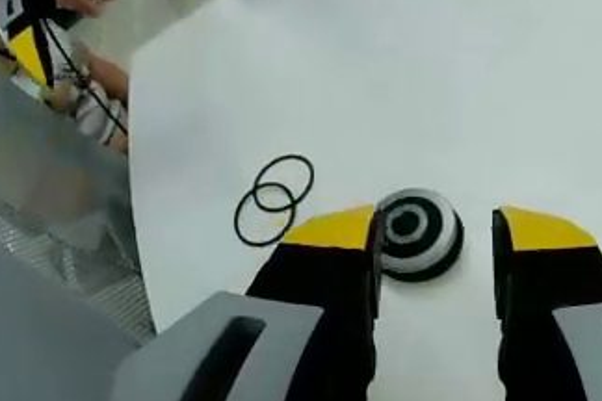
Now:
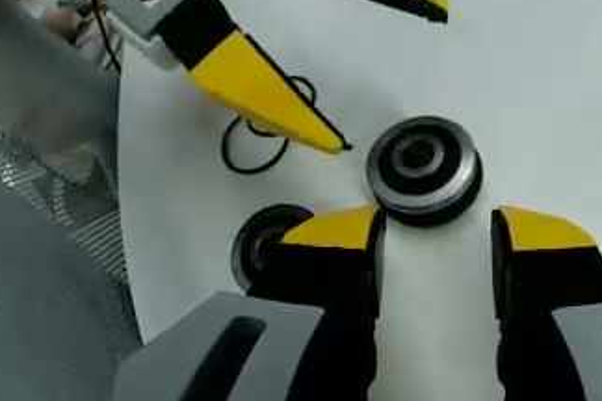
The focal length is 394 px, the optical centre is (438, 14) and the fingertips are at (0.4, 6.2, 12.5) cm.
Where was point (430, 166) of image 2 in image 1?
[416, 233]
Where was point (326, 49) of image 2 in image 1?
[320, 121]
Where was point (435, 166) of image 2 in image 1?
[421, 232]
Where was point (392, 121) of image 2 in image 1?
[385, 192]
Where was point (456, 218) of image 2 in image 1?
[441, 273]
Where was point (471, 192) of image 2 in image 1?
[454, 250]
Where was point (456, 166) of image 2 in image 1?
[439, 231]
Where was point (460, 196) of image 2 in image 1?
[444, 254]
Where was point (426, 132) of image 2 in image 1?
[412, 203]
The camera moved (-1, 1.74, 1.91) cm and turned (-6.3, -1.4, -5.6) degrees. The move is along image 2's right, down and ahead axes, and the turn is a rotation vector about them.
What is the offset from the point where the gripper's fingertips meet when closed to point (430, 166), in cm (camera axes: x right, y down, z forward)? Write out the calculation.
Match in image 1: (416, 233)
Lens distortion: too large to triangulate
Depth ≈ 13.3 cm
Right of the camera ≈ -0.3 cm
Down from the camera ≈ 5.4 cm
Offset = (right, down, depth) - fingertips = (-0.3, 5.4, 13.3) - (0.4, 6.2, 12.5) = (-0.7, -0.8, 0.8) cm
Is that point where the fingertips would close? maybe
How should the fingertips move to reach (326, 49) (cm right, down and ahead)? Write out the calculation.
Match in image 1: (320, 121)
Lens distortion: too large to triangulate
Depth ≈ 23.3 cm
Right of the camera ≈ -6.8 cm
Down from the camera ≈ 2.1 cm
Offset = (right, down, depth) - fingertips = (-6.8, 2.1, 23.3) - (0.4, 6.2, 12.5) = (-7.2, -4.1, 10.8) cm
Is that point where the fingertips would close? no
